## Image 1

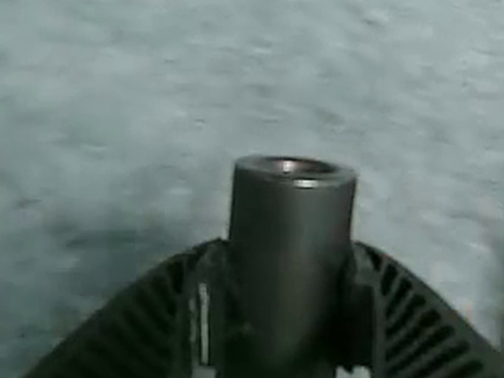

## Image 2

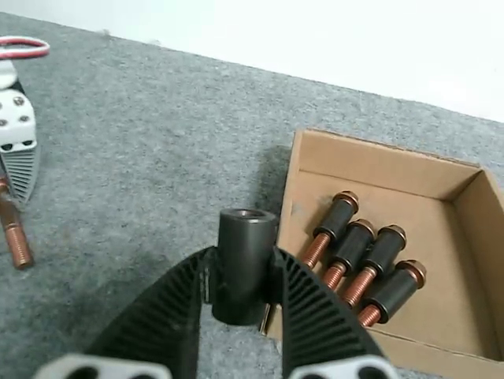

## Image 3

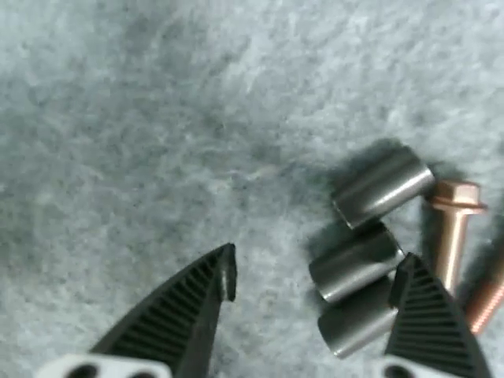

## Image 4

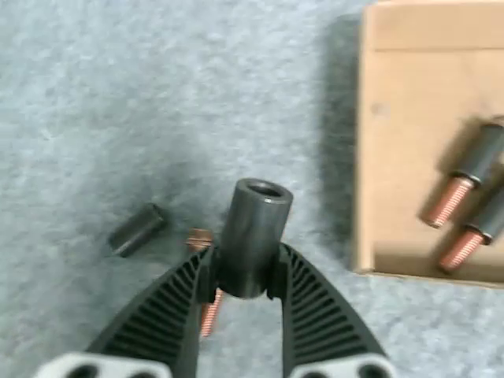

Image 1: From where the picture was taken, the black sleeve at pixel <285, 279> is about 0.12 metres away.
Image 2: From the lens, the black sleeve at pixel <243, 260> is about 0.12 metres away.
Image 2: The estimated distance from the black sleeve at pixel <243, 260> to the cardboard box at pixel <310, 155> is 0.19 metres.
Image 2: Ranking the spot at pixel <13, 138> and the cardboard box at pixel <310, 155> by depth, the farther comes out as the cardboard box at pixel <310, 155>.
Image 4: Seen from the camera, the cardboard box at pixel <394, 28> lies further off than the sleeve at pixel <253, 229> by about 0.11 metres.
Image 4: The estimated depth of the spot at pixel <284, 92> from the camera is 0.25 metres.
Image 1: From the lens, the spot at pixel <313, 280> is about 0.12 metres away.
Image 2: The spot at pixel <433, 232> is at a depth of 0.28 metres.
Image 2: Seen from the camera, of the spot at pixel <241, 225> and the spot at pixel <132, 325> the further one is the spot at pixel <241, 225>.
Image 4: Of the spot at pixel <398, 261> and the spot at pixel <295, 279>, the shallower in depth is the spot at pixel <295, 279>.
